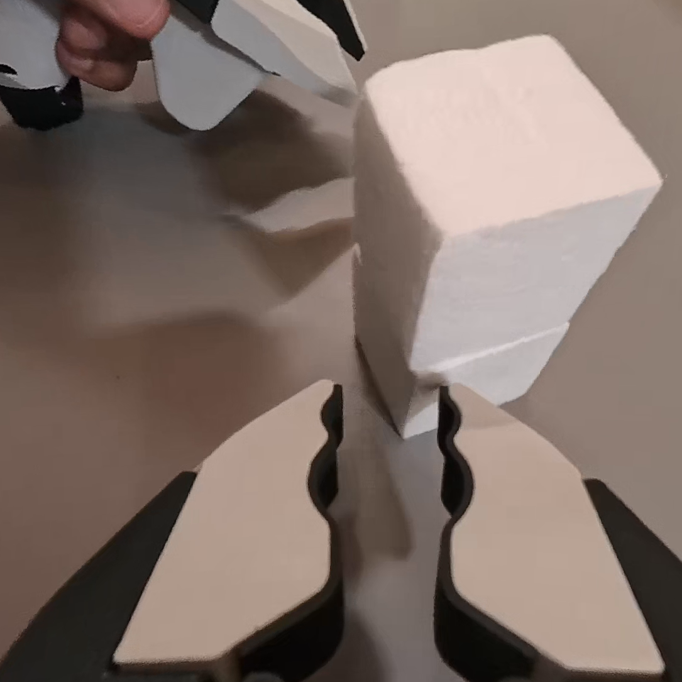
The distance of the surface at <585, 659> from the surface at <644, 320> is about 17 cm.
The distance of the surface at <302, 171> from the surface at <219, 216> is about 4 cm.
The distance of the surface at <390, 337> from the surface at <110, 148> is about 18 cm.
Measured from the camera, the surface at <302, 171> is 24 cm away.
